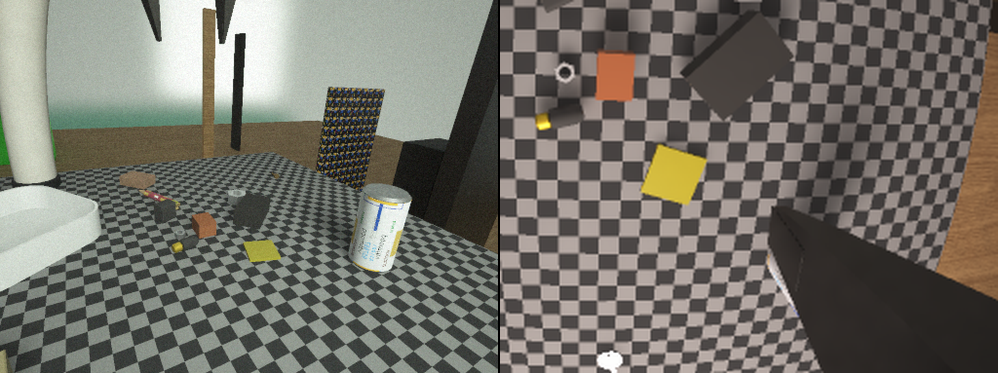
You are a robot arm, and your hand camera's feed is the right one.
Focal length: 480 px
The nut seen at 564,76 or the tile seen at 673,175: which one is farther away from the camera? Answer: the tile
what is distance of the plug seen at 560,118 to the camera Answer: 38.2 cm
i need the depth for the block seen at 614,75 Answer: 37.6 cm
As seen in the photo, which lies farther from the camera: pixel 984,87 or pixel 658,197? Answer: pixel 984,87
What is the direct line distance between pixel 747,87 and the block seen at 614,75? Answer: 11.6 cm
